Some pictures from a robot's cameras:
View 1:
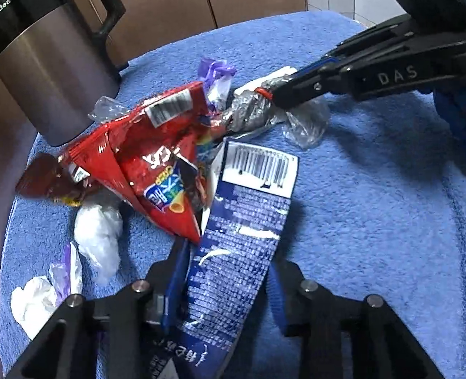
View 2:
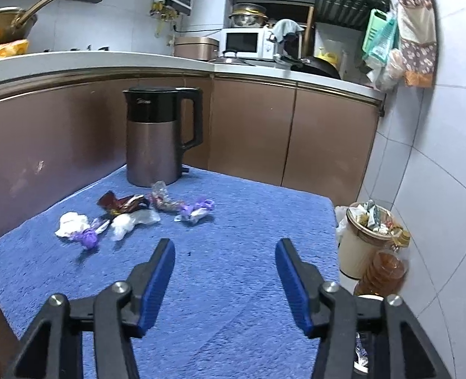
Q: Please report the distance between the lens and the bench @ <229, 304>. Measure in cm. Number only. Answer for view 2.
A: 27.3
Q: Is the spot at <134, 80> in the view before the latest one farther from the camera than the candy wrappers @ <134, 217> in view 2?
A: no
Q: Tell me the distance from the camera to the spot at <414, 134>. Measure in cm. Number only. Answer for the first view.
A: 14.3
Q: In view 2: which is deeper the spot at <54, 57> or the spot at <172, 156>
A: spot at <172, 156>
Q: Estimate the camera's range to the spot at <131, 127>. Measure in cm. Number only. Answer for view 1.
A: 10.4
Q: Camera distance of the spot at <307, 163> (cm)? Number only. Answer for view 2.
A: 117.3
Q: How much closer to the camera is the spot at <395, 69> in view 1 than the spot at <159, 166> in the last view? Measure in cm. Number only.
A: 46.3
